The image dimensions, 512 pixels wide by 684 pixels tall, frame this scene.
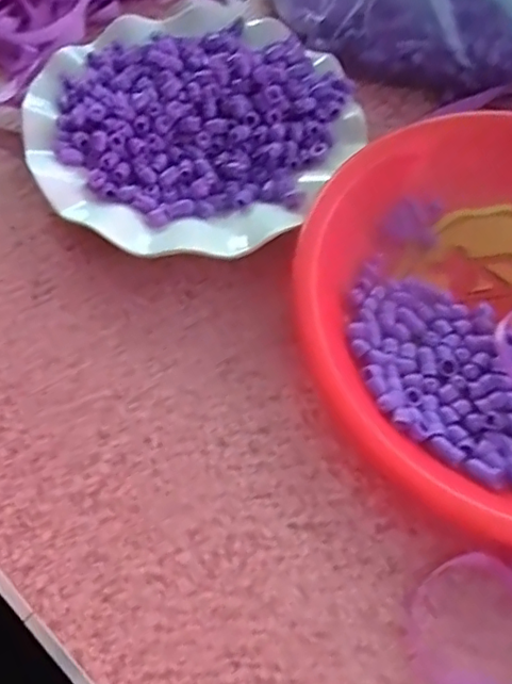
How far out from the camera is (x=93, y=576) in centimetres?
25.7

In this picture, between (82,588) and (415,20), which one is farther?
(415,20)

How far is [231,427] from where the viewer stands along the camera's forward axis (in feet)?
0.95

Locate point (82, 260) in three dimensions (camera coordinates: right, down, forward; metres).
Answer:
(-0.092, -0.043, 0.328)

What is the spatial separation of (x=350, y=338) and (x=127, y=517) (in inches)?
5.09

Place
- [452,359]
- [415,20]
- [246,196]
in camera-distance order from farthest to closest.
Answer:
[415,20] > [246,196] > [452,359]

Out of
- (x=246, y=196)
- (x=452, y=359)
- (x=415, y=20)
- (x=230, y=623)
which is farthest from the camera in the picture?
(x=415, y=20)

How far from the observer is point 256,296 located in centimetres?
32.1

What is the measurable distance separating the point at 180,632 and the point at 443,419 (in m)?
0.14

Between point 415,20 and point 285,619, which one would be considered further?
point 415,20

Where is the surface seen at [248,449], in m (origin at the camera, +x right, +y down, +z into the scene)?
(-0.003, 0.048, 0.284)

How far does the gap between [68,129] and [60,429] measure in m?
0.17

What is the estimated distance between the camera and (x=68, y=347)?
304 mm

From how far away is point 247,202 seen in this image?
1.096ft

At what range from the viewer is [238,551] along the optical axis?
10.38 inches

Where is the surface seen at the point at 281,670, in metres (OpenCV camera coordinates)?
(0.010, 0.126, 0.245)

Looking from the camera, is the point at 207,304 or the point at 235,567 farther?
the point at 207,304

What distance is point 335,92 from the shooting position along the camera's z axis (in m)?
0.36

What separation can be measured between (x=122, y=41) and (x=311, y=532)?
303 millimetres

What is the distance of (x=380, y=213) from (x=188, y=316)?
116 mm

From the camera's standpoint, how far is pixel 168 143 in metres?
0.34

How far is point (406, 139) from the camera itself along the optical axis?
1.124 feet

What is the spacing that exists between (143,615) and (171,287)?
153 millimetres
